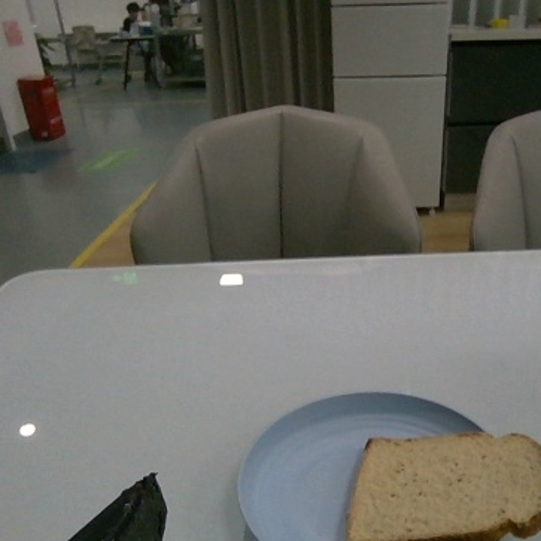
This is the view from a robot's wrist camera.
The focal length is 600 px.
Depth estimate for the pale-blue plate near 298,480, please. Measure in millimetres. around 460 millimetres
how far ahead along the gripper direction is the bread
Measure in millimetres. around 220 millimetres
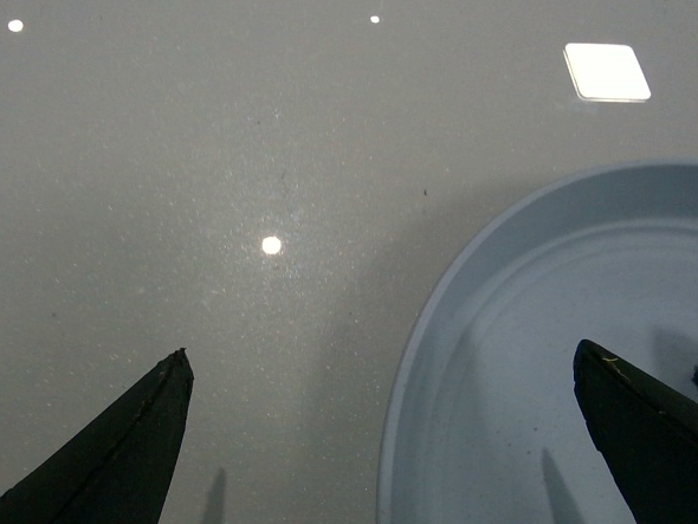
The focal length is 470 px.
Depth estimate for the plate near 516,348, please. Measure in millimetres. around 138 millimetres
